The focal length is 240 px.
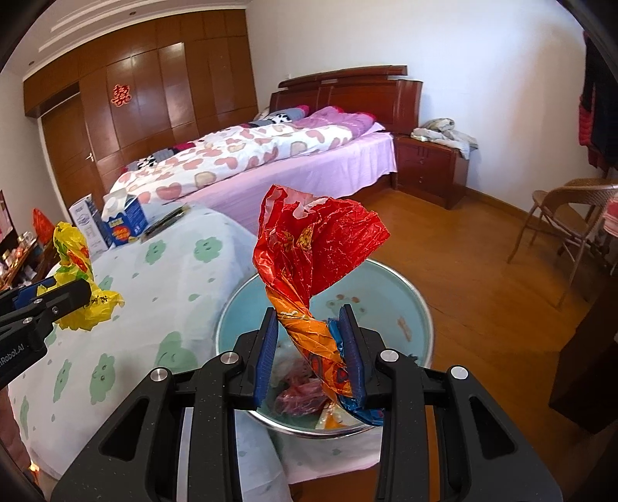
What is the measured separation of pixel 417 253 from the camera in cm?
120.1

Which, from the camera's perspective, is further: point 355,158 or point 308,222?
point 355,158

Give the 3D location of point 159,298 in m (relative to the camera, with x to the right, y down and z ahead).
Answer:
(-0.181, 0.055, 0.252)

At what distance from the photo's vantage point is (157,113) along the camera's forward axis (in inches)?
94.78

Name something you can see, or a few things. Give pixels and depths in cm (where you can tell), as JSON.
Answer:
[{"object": "light blue basin", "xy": [386, 301], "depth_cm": 28.6}, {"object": "wicker chair", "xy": [568, 216]}]

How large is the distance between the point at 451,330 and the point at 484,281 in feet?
1.296

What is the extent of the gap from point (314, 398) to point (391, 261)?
3.270 ft

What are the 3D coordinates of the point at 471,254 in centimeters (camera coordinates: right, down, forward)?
(95.5, 0.5, 113.7)

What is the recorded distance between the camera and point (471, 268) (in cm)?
104.7

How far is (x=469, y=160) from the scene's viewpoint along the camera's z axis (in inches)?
59.27

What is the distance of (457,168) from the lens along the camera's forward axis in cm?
136.4

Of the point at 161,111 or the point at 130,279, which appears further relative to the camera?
the point at 161,111

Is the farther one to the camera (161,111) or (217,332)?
(161,111)

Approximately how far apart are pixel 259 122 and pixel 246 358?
2388mm

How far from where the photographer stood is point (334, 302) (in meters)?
0.349

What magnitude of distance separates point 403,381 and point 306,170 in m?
1.290

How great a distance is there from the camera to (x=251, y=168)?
3.820ft

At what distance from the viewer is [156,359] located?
0.179 metres
